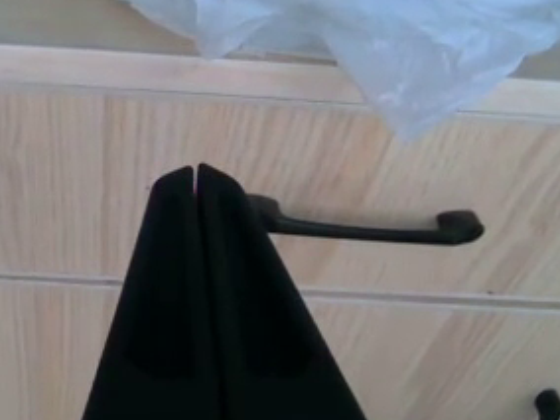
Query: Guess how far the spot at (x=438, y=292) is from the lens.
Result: Estimated at 39.3 cm.
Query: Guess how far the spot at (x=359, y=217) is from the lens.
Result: Estimated at 33.9 cm.
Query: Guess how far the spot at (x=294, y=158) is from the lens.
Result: Estimated at 30.7 cm.
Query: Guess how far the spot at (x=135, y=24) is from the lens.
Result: Estimated at 27.7 cm.
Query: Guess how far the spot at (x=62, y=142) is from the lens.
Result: Estimated at 27.8 cm.
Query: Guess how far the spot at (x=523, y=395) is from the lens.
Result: Estimated at 49.0 cm.
